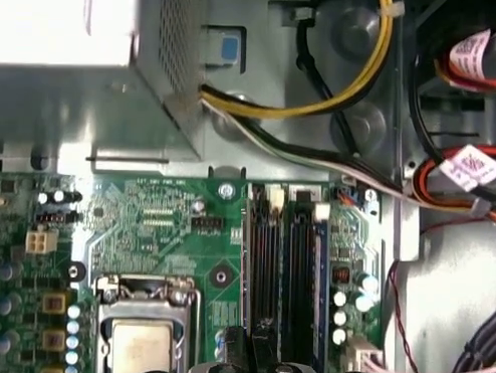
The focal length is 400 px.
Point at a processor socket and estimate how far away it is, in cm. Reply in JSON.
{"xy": [143, 343], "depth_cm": 19.5}
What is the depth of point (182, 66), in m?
0.121
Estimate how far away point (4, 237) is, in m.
0.204
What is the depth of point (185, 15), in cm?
12.3
